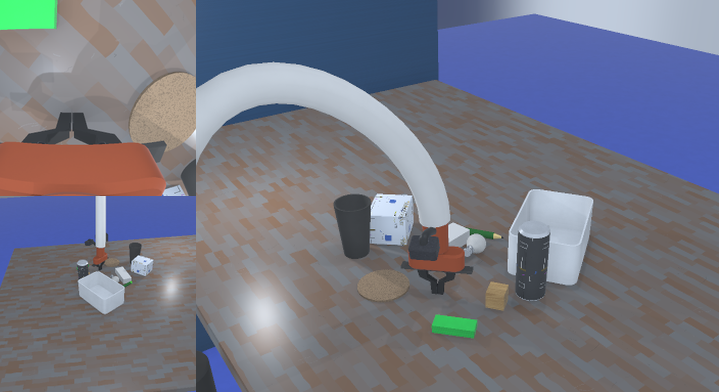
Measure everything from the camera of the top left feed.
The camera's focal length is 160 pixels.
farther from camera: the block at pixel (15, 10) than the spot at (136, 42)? No.
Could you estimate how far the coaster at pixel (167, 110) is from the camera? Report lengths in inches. Roughly 6.0 inches.
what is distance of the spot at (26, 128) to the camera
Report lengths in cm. Roughly 14.4 centimetres.
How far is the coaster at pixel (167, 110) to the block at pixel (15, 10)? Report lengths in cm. Roughly 15.8 centimetres.
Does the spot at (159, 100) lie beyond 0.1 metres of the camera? Yes.
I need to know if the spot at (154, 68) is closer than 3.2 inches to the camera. No.
